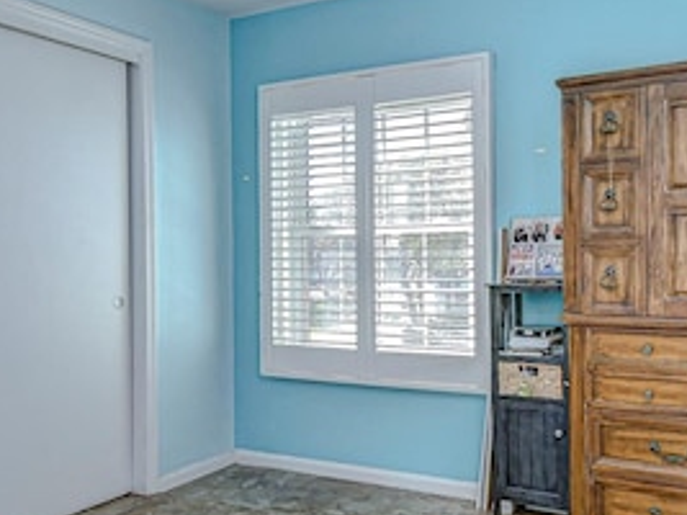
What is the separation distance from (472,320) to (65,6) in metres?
2.38

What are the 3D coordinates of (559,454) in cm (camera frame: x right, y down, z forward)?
(92, 83, 307)

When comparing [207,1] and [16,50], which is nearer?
[16,50]

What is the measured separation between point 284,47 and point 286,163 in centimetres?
66

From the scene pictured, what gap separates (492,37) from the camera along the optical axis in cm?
351

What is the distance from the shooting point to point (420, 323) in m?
3.72

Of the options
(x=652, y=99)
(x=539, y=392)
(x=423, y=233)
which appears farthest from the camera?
(x=423, y=233)

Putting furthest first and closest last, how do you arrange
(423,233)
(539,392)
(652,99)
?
(423,233), (539,392), (652,99)

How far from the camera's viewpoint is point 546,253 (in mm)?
3300

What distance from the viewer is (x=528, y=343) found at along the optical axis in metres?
3.25

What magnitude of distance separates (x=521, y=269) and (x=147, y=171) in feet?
6.33

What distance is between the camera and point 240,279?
437 centimetres

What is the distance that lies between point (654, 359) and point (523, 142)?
50.2 inches

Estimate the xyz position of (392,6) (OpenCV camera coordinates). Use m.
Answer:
(0.27, -1.32, 3.81)

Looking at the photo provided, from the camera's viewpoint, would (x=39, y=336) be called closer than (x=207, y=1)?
Yes

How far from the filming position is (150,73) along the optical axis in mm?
3816

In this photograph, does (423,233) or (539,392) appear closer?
(539,392)

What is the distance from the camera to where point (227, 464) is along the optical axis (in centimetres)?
429

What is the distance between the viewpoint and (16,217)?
10.9 feet

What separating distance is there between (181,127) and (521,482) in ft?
8.16

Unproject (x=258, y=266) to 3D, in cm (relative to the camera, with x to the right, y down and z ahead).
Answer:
(-47, 5, 427)

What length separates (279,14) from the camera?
4.18m

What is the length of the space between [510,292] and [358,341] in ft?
3.00
